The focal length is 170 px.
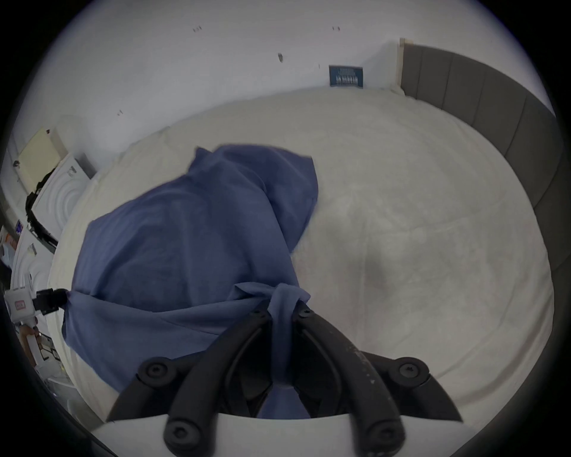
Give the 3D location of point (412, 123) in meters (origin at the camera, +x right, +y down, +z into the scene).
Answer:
(0.304, -0.254, 0.278)

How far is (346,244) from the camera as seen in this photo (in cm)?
15.4

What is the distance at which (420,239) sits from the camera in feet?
0.46

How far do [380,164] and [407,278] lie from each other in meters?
0.16

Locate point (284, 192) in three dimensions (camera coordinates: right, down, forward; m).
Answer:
(-0.001, -0.038, 0.170)

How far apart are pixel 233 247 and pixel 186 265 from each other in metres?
0.06

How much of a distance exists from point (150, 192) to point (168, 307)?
0.643ft

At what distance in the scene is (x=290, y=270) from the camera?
133mm

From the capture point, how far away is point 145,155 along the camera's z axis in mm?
425

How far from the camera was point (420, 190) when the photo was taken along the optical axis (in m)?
0.17

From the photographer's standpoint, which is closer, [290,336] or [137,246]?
[290,336]

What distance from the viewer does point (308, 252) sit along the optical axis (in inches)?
6.13

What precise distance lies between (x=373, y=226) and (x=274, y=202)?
10.5 cm

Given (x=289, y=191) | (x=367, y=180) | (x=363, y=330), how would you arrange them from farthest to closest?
(x=367, y=180) → (x=289, y=191) → (x=363, y=330)

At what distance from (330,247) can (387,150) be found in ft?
0.67

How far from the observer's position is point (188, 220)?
0.17 metres

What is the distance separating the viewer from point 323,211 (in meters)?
0.18

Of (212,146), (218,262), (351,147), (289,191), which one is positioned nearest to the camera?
(218,262)

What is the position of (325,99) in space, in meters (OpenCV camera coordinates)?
(0.124, -0.405, 0.419)

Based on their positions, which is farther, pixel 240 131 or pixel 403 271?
pixel 240 131

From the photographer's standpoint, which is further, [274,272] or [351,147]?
[351,147]

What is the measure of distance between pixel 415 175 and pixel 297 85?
0.76 m

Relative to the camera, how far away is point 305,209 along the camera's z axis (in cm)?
16.9
